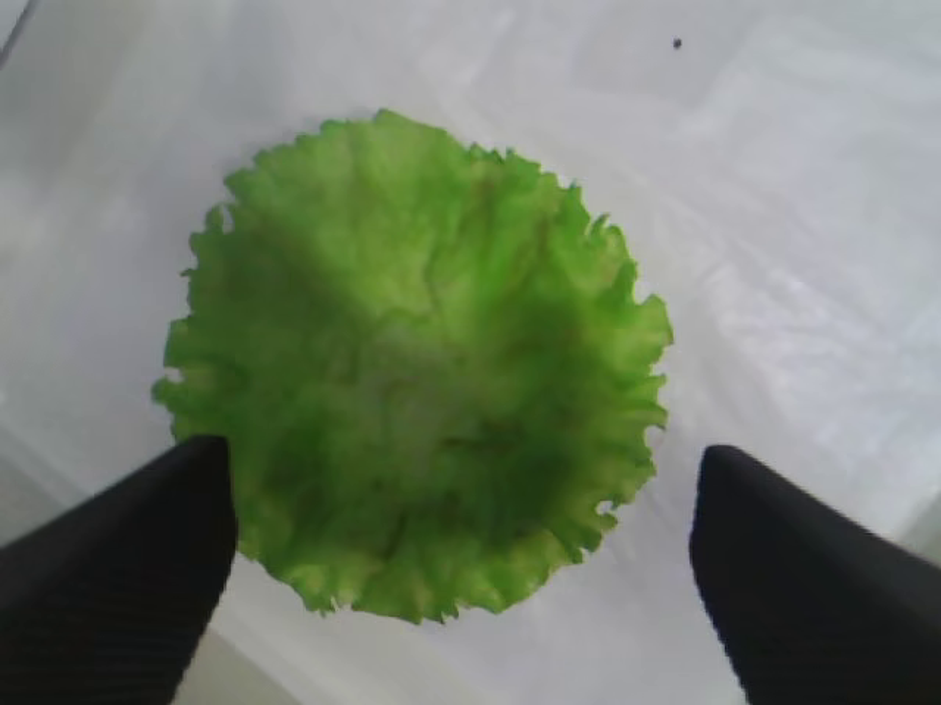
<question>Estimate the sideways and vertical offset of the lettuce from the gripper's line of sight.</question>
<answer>Left by 13 millimetres, then up by 5 millimetres.</answer>
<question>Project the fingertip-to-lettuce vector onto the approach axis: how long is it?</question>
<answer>47 millimetres.</answer>
